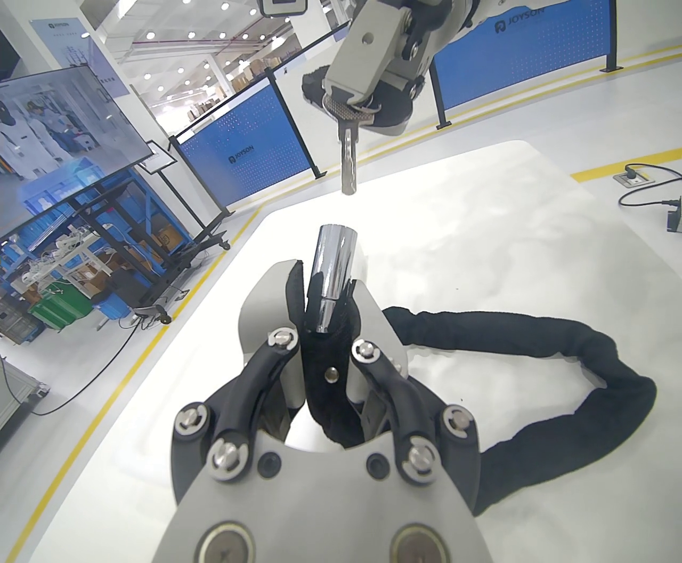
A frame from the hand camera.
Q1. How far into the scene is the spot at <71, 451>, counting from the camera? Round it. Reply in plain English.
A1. The camera sees the spot at <71, 451> at a depth of 129 cm.

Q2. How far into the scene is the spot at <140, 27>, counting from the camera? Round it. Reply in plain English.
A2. The camera sees the spot at <140, 27> at a depth of 333 cm.

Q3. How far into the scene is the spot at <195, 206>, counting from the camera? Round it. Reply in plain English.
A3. The camera sees the spot at <195, 206> at a depth of 327 cm.

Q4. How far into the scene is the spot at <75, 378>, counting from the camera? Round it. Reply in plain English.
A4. The camera sees the spot at <75, 378> at a depth of 195 cm.

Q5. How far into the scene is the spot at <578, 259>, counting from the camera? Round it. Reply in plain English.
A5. The camera sees the spot at <578, 259> at a depth of 23 cm.

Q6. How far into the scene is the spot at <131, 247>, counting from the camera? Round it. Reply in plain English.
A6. The camera sees the spot at <131, 247> at a depth of 230 cm.

